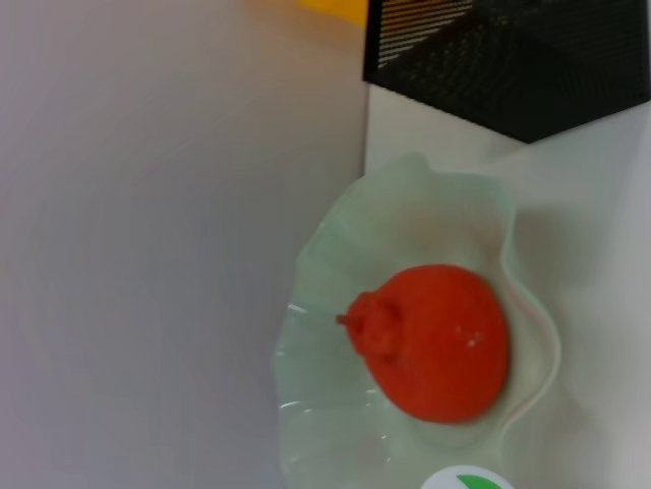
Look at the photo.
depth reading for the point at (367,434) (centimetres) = 38.7
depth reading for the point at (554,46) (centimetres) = 24.6
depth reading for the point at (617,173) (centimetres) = 28.5
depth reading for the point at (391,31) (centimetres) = 29.1
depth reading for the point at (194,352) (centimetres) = 38.1
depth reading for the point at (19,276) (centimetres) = 33.4
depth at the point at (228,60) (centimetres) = 42.4
